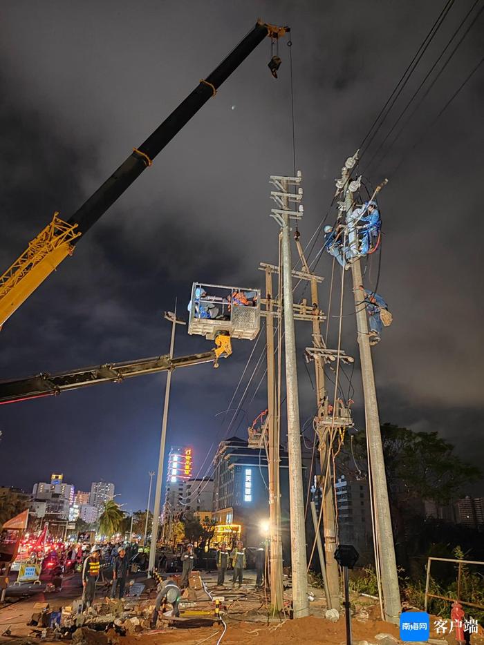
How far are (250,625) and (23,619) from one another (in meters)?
7.74

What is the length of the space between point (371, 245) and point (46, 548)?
40.8 meters

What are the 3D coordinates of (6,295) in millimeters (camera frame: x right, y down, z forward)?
(-6729, -781, 11875)

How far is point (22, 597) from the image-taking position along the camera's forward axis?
18297 mm

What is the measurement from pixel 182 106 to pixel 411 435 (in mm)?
28256

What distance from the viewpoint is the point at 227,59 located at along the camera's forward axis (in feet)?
61.0

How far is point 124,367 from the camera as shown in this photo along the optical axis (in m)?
13.3

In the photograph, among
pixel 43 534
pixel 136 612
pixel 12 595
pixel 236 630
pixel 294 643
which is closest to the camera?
pixel 294 643

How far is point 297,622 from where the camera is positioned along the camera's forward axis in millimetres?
9984

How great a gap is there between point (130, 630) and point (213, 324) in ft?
30.8

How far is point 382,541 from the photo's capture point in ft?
31.1

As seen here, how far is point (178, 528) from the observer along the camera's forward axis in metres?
71.2

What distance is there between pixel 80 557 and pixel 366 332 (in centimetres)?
3103

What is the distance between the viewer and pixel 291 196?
13.8 metres

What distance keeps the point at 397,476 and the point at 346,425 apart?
778 inches

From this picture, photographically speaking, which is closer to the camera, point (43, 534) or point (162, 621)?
point (162, 621)

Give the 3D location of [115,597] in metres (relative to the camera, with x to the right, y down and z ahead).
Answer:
(-5.41, 11.74, 17.70)

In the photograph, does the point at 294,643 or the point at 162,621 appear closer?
the point at 294,643

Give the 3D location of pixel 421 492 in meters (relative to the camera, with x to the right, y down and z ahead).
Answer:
(13.53, 12.85, 31.33)

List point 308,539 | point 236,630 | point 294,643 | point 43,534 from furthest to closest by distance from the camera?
point 308,539
point 43,534
point 236,630
point 294,643

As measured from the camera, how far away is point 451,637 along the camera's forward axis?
10.0 m

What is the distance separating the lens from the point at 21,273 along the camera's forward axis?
1214cm

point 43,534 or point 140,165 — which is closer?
point 140,165
